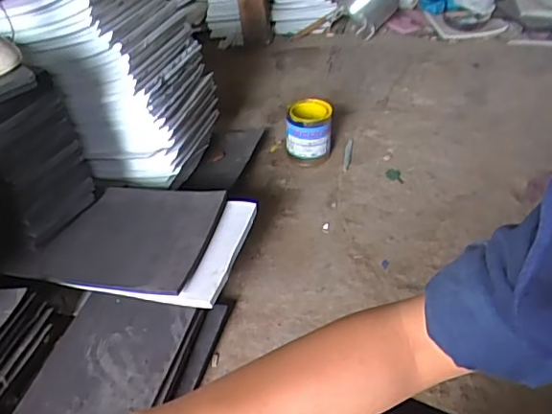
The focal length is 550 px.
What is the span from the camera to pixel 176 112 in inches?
48.43

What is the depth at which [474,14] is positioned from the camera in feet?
6.84

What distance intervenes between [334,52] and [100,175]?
120.5 centimetres

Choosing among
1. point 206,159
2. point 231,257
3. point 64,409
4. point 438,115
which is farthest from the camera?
point 438,115

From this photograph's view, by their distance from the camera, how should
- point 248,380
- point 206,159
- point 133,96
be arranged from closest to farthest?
point 248,380
point 133,96
point 206,159

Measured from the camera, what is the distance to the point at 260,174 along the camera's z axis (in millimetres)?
1392

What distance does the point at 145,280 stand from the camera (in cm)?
90.8

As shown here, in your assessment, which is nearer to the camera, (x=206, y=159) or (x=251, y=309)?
(x=251, y=309)

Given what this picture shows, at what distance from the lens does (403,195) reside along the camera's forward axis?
1256mm

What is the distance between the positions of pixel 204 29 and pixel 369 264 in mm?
1719

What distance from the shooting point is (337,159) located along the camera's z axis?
1.43 metres

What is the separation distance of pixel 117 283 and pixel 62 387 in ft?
0.58

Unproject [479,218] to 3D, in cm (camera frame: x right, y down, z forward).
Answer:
(42.9, 2.3, 116.4)

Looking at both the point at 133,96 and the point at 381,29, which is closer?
the point at 133,96

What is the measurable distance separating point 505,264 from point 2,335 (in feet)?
2.60

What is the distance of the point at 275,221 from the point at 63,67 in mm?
535

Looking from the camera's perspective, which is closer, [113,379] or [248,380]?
[248,380]

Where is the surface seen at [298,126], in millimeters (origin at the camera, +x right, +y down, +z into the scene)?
(55, -197, 1347)

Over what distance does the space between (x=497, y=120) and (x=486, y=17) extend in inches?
29.26

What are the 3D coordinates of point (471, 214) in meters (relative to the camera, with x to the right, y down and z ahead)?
(0.415, 0.015, 1.175)

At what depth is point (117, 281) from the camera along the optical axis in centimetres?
91.9

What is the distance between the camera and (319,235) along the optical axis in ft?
3.81

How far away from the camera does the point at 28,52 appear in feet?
3.54
